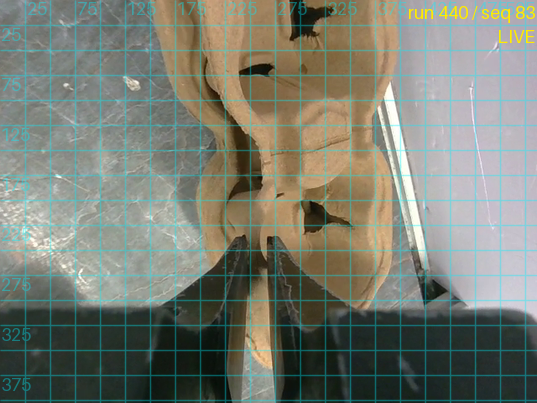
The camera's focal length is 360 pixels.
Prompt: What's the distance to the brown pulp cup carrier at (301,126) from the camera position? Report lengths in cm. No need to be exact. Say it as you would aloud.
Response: Fifteen centimetres

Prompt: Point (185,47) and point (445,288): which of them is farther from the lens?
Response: Point (445,288)

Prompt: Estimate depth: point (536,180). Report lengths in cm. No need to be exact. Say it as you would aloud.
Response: Twenty-three centimetres

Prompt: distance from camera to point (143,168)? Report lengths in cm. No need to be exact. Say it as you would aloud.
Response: Twenty-three centimetres

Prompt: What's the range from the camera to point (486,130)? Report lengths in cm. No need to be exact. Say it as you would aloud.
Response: Twenty-five centimetres

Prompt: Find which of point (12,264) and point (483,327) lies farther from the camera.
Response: Point (12,264)

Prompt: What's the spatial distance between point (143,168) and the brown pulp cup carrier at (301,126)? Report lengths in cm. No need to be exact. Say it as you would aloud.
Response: Twelve centimetres

